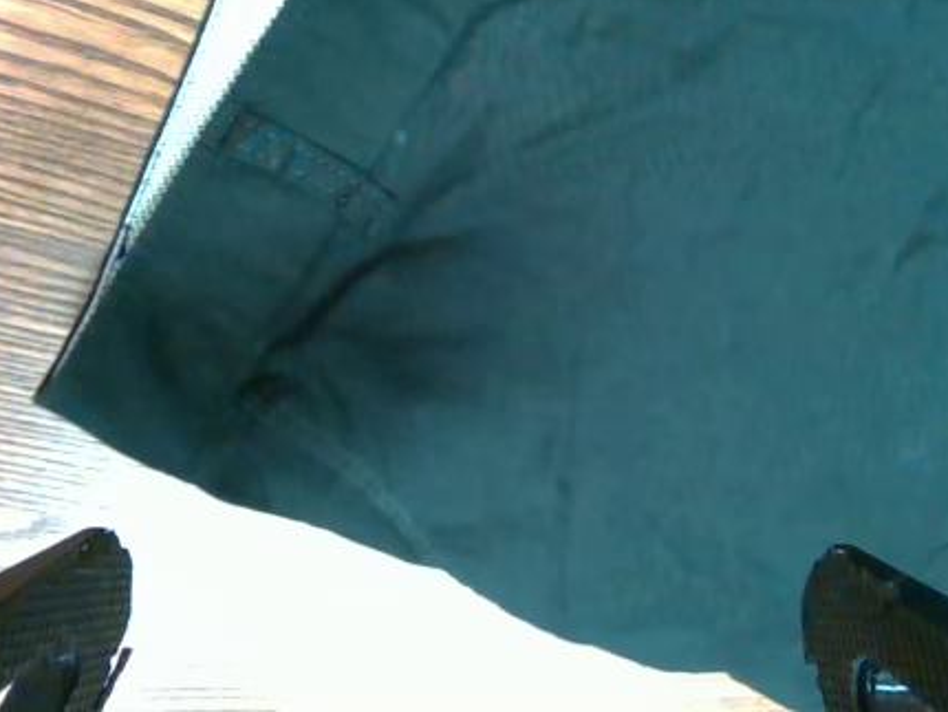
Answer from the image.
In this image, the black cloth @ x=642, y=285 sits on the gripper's right.
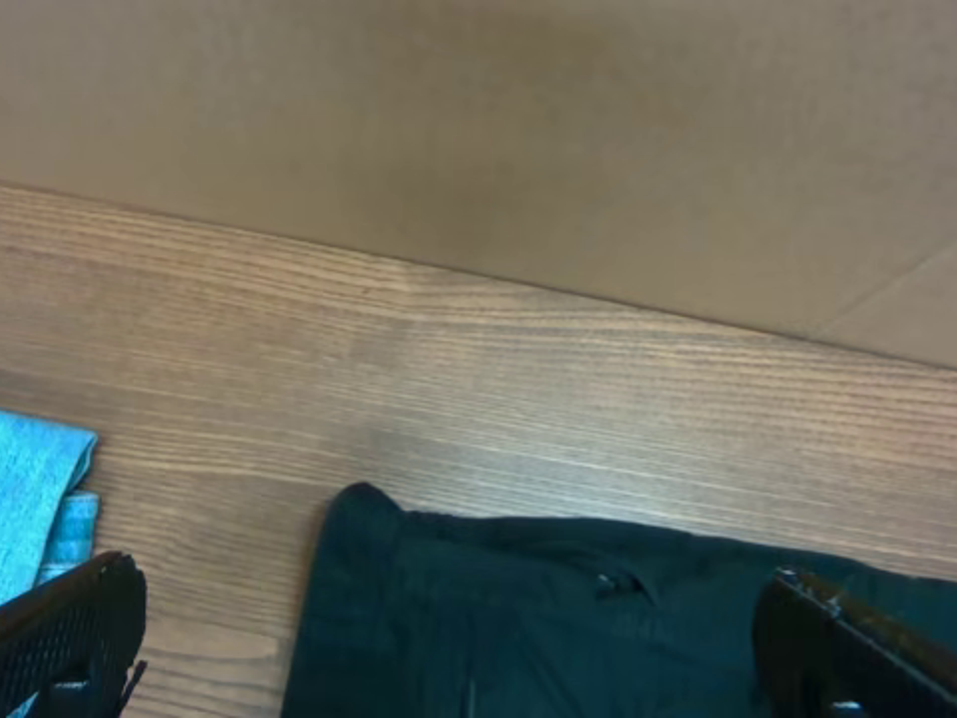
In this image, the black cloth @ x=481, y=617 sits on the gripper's right.
